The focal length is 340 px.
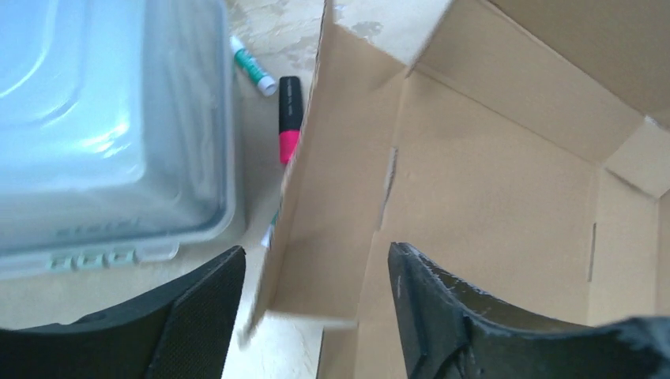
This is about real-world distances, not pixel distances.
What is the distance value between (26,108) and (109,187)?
1.91 inches

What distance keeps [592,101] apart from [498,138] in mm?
100

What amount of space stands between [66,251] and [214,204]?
0.337 feet

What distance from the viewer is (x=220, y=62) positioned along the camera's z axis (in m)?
0.272

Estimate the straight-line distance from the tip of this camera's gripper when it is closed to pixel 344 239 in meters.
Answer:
0.079

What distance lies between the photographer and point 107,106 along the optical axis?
0.155 m

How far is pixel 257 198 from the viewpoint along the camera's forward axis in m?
0.359

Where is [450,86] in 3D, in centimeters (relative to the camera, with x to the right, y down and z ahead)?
(9.1, -8.6, 27.9)

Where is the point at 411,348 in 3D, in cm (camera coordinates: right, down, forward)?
(2.6, 5.6, 12.1)

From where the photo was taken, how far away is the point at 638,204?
372 mm

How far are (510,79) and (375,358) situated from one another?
0.245 m

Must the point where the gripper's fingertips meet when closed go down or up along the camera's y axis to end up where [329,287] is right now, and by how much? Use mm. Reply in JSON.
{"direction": "down", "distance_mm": 38}

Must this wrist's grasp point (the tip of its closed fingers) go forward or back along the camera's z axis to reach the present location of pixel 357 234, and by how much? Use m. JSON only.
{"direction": "forward", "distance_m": 0.081}

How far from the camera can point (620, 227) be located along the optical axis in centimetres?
36.4

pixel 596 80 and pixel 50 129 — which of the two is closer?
pixel 50 129

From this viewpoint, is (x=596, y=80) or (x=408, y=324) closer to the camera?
(x=408, y=324)

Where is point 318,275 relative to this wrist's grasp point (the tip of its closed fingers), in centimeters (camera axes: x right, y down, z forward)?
(-0.6, 2.9, 6.8)

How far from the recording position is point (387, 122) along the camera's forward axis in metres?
0.247

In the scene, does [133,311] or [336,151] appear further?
[336,151]

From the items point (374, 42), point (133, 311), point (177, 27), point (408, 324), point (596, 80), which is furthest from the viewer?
point (374, 42)

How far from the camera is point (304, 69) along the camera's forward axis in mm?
409

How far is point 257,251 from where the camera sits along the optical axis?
0.343 meters

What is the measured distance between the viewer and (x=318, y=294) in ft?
0.707

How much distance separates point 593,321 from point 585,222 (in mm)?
100

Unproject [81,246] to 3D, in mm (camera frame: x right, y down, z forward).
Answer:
(-174, 38, 228)

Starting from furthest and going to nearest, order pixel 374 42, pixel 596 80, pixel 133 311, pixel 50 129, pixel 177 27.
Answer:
1. pixel 374 42
2. pixel 596 80
3. pixel 177 27
4. pixel 50 129
5. pixel 133 311

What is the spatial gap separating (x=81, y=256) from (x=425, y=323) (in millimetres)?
235
